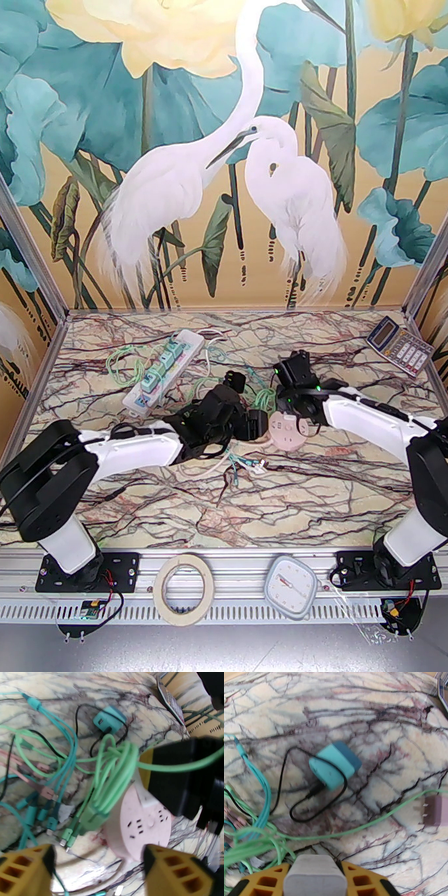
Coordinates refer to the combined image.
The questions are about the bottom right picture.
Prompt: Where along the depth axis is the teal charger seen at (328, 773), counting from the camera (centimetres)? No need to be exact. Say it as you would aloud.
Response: fifteen centimetres

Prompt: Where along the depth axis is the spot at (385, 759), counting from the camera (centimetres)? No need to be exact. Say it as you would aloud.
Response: nineteen centimetres

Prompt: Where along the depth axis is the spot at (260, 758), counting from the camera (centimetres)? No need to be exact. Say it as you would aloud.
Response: eighteen centimetres

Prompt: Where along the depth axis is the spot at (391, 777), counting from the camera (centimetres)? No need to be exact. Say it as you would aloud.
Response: eighteen centimetres

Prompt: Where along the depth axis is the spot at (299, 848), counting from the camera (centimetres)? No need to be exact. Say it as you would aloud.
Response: sixteen centimetres

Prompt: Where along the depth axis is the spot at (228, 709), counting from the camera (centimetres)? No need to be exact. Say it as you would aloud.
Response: twenty centimetres

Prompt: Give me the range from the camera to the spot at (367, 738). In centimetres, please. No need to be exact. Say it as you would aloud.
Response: nineteen centimetres

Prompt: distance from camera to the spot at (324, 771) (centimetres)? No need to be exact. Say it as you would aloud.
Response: fifteen centimetres

